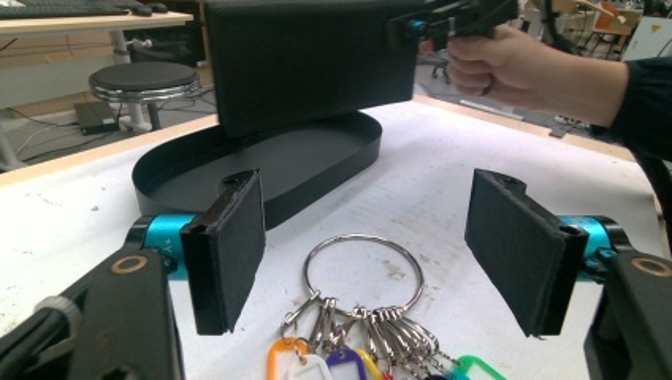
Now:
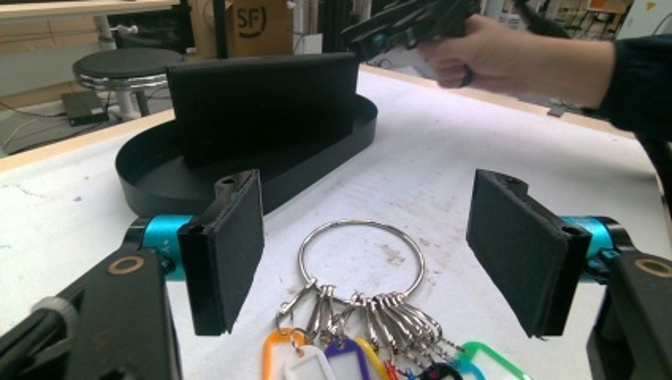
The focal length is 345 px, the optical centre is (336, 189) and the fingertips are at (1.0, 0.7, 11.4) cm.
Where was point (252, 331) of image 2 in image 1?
[258, 339]
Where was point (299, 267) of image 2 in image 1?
[303, 279]
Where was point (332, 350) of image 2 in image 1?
[333, 360]
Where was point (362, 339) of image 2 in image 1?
[362, 350]
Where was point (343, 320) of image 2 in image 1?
[344, 331]
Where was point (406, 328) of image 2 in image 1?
[404, 341]
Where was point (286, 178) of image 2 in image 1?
[293, 190]
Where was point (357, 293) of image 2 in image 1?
[358, 306]
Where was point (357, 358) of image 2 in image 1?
[357, 368]
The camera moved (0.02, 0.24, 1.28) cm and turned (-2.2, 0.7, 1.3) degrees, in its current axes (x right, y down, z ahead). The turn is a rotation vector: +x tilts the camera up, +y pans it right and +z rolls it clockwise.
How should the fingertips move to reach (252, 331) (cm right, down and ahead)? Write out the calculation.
Same point in image 1: (258, 339)
Lens distortion: small
Corrected for the turn = (258, 339) rotated by (2.2, -0.7, -1.3) degrees = (258, 326)
Parallax in x = 258 - 252 = 6 px, too small to triangulate
Estimated depth ≈ 19.4 cm
Right of the camera = (x - centre x) · depth / focal length = (252 - 336) · 19.4 / 345 = -4.7 cm
Down from the camera = (y - centre y) · depth / focal length = (331 - 189) · 19.4 / 345 = 8.0 cm
From the fingertips = (right, down, depth) - fingertips = (-4.7, 8.0, 19.4) - (1.0, 0.7, 11.4) = (-5.7, 7.3, 8.0) cm
Is that point where the fingertips would close? no
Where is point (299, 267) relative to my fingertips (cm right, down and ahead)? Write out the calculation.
Same point in image 1: (303, 279)
Lens distortion: small
Corrected for the turn = (303, 279) rotated by (2.2, -0.7, -1.3) degrees = (301, 266)
Parallax in x = 301 - 299 = 2 px, too small to triangulate
Estimated depth ≈ 23.6 cm
Right of the camera = (x - centre x) · depth / focal length = (299 - 336) · 23.6 / 345 = -2.5 cm
Down from the camera = (y - centre y) · depth / focal length = (267 - 189) · 23.6 / 345 = 5.3 cm
From the fingertips = (right, down, depth) - fingertips = (-2.5, 5.3, 23.6) - (1.0, 0.7, 11.4) = (-3.5, 4.6, 12.2) cm
Is that point where the fingertips would close? no
